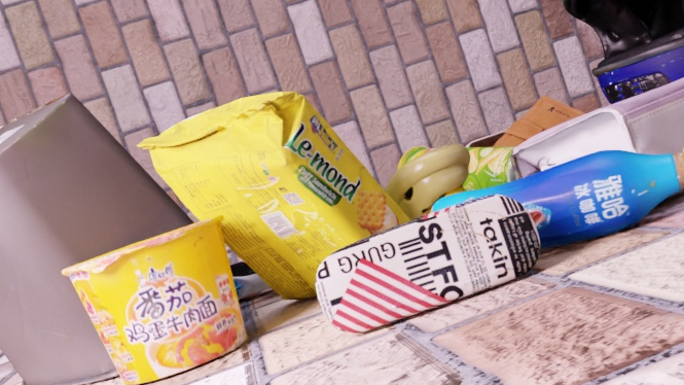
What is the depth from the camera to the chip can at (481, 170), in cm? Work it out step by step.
Edge pixels: (398, 167), (513, 166)
True size across the line of sight ≈ 14.5 cm
Size in pixels = sqrt((513 - 398)^2 + (167 - 166)^2) = 115 px
Focal length ≈ 940 px
Distance from the camera = focal length * true size / size in pixels = 940 * 14.5 / 115 = 118.5 cm
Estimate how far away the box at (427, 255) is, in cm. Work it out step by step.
Edge pixels: (320, 304), (536, 224)
True size across the line of sight ≈ 16.8 cm
Size in pixels = sqrt((536 - 320)^2 + (304 - 224)^2) = 230 px
Distance from the camera = focal length * true size / size in pixels = 940 * 16.8 / 230 = 68.7 cm
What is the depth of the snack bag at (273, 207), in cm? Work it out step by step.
Edge pixels: (170, 127), (313, 295)
True size across the line of sight ≈ 20.2 cm
Size in pixels = sqrt((313 - 170)^2 + (295 - 127)^2) = 221 px
Distance from the camera = focal length * true size / size in pixels = 940 * 20.2 / 221 = 85.9 cm
